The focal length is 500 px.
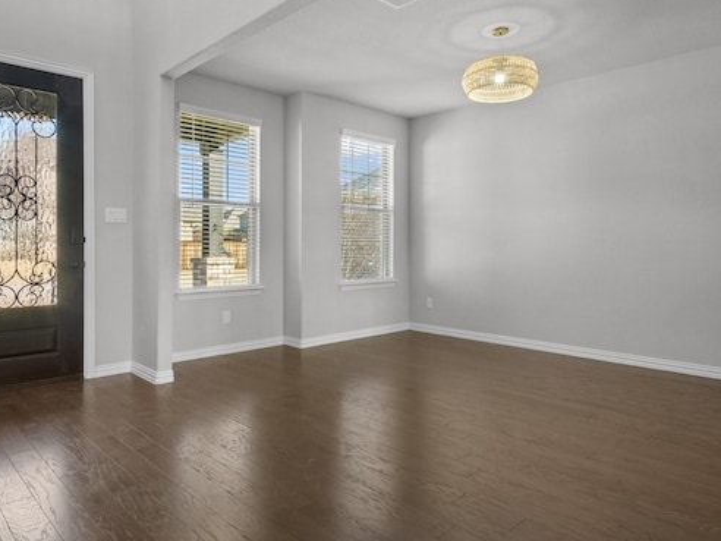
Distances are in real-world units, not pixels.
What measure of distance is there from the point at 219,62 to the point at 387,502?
395cm

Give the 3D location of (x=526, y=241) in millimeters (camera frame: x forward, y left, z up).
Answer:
(5504, -1836, 327)

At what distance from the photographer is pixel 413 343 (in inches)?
226

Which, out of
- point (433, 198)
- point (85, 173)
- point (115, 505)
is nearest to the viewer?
point (115, 505)

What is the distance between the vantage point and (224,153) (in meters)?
5.07

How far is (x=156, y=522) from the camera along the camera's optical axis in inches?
78.3

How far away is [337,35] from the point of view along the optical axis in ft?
12.9

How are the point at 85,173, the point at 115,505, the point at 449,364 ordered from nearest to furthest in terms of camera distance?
1. the point at 115,505
2. the point at 85,173
3. the point at 449,364

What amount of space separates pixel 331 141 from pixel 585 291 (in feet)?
10.4

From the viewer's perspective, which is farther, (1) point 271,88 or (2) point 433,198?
(2) point 433,198

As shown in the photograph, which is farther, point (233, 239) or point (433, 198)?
point (433, 198)

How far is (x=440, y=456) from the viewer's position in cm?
265

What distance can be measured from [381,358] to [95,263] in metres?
2.72

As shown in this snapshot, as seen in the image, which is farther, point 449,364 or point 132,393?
point 449,364

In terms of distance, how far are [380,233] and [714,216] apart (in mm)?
3532

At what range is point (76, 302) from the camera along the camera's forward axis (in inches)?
159

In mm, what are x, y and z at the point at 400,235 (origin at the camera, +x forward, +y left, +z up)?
(6621, -536, 472)

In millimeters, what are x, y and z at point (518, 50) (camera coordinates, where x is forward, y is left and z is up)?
(4281, -1369, 1912)

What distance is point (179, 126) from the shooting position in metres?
4.70

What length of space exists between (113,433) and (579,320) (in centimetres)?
431

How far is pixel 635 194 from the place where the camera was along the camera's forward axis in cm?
471

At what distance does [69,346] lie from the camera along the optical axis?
4037 mm

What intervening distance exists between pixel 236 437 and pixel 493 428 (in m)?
1.54
